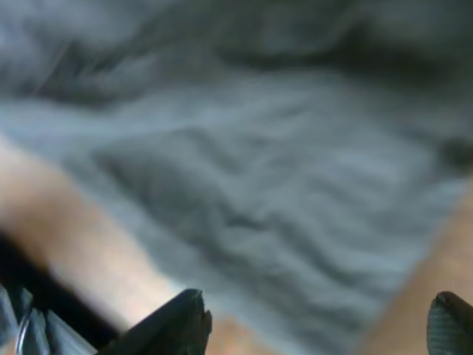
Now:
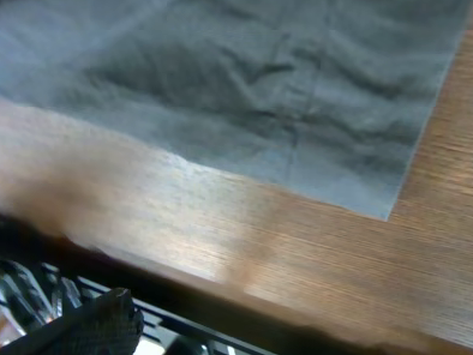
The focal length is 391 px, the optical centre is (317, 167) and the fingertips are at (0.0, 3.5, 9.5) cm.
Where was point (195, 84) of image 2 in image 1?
[179, 207]
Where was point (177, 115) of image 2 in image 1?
[157, 229]
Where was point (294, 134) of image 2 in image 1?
[255, 288]
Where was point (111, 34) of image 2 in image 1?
[123, 135]
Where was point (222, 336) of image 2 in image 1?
out of view
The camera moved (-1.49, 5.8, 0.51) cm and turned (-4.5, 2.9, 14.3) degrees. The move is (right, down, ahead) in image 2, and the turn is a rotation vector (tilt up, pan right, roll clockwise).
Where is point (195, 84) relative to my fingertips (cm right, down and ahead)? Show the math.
Same point in image 1: (179, 207)
Lens distortion: small
Without the rotation = (179, 207) rotated by (4.5, -2.9, -14.3) degrees = (168, 213)
Shift in y = 213 − 84 = 129 px
Pixels from centre = 213 − 167 = 46 px
Depth = (focal length × move down − pixels from centre × move ahead) ÷ shift = (391 × 5.8 − 46 × 0.51) ÷ 129 = (2267.8 − 23.46) ÷ 129 = 2244.34 ÷ 129 = 17.4 cm
Right of the camera = (x − centre x) × depth ÷ focal length = (195 − 317) × 17.4 ÷ 391 = -5.4 cm
Down from the camera = (y − centre y) × depth ÷ focal length = (84 − 167) × 17.4 ÷ 391 = -3.7 cm
From the fingertips = (right, down, depth) − fingertips = (-5.4, -3.7, 17.4) − (0.0, 3.5, 9.5) = (-5.4, -7.2, 7.9) cm
Between the fingers? no
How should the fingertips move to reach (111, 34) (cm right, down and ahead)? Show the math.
Same point in image 1: (123, 135)
Lens distortion: small
Without the rotation = (123, 135) rotated by (4.5, -2.9, -14.3) degrees = (91, 156)
Shift in y = 156 − 34 = 122 px
Pixels from centre = 156 − 167 = -11 px
Depth = (focal length × move down − pixels from centre × move ahead) ÷ shift = (391 × 5.8 − (-11) × 0.51) ÷ 122 = (2267.8 − (-5.61)) ÷ 122 = 2273.41 ÷ 122 = 18.6 cm
Right of the camera ≈ -9.9 cm
Down from the camera ≈ -6.5 cm
From the fingertips = (right, down, depth) − fingertips = (-9.9, -6.5, 18.6) − (0.0, 3.5, 9.5) = (-9.9, -10.0, 9.1) cm
Between the fingers? no
